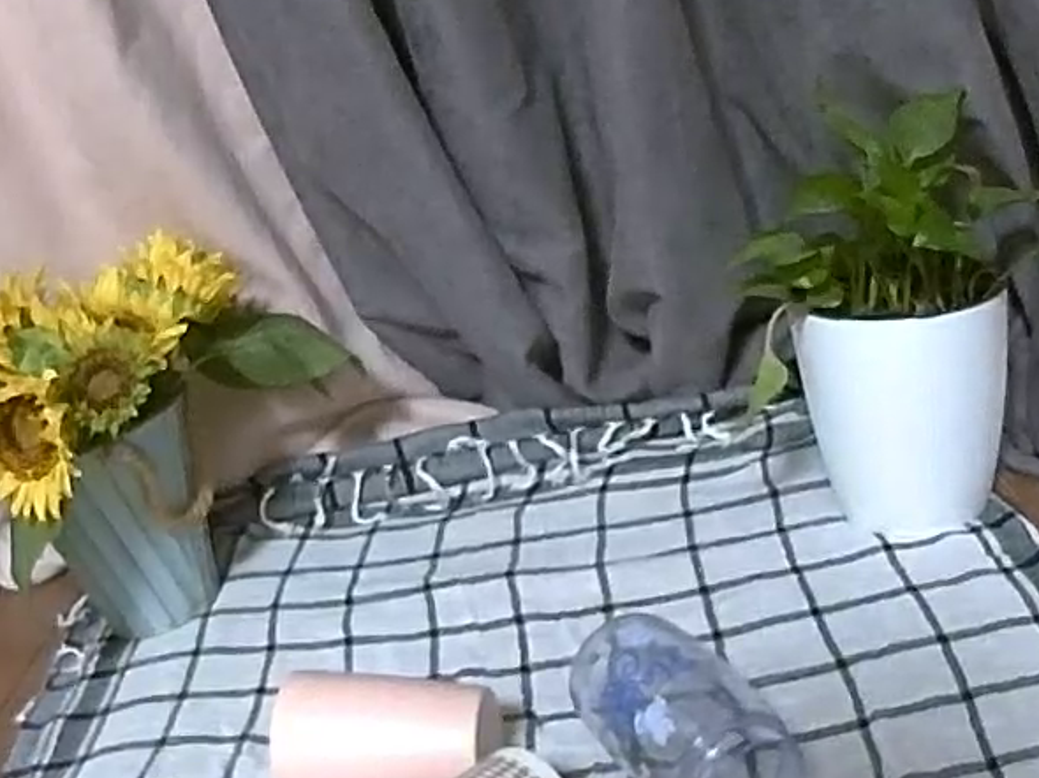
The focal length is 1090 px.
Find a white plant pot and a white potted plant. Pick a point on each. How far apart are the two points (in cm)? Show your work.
White plant pot: at (898, 395), depth ≈ 63.6 cm
White potted plant: at (879, 259), depth ≈ 64.2 cm
Gap in the image plane ≈ 8.6 cm
Depth gap = 64.2 - 63.6 = 0.6 cm
Straight-line distance = sqrt(gap in the image plane^2 + depth gap^2) = sqrt(8.6^2 + 0.6^2) = 8.6 cm
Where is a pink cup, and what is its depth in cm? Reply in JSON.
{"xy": [351, 743], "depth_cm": 51.1}
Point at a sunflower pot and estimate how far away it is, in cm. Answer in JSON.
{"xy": [136, 528], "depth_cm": 70.3}
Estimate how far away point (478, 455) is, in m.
0.840
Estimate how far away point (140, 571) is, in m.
0.721
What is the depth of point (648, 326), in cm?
79.5
